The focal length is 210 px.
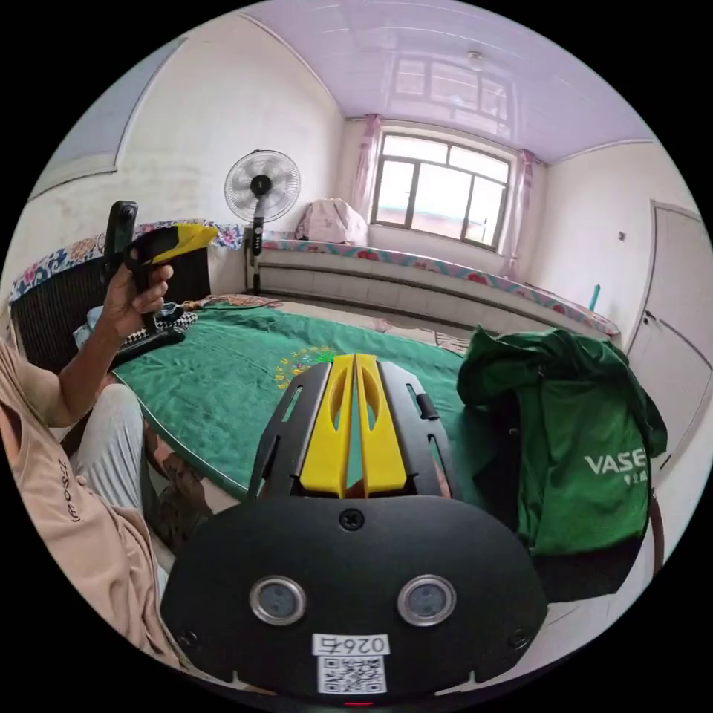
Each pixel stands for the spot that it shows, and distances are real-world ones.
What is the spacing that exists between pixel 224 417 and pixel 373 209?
164.34 inches

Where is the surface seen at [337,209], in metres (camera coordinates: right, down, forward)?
(-0.303, -2.126, 2.439)

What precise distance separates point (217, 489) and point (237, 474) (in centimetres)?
5.6

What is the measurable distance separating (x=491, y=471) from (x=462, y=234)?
13.275 ft

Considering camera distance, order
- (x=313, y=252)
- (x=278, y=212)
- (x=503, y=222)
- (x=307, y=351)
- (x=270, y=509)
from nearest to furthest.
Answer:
(x=270, y=509) → (x=307, y=351) → (x=278, y=212) → (x=313, y=252) → (x=503, y=222)

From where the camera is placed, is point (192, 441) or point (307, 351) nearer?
point (192, 441)

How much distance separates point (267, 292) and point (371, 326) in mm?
1303

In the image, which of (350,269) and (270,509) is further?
(350,269)

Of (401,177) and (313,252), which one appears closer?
(313,252)

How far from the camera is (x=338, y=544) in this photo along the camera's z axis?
0.040 metres

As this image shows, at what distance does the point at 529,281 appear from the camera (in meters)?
2.777

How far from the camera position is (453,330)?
1.638 meters

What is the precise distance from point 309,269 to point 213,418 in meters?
1.548

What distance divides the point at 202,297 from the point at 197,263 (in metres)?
0.256

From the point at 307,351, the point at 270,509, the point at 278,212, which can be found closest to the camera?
the point at 270,509

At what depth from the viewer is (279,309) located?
1.125 meters

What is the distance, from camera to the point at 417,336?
1029mm

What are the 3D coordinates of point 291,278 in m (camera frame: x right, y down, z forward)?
(-0.613, -0.755, 1.743)

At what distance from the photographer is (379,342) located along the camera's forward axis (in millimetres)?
888

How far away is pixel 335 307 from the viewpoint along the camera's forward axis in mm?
1771

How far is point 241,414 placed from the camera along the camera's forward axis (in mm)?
472

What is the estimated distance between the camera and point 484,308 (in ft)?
4.892

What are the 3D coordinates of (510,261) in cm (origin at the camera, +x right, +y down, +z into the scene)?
(264.5, -177.3, 283.2)
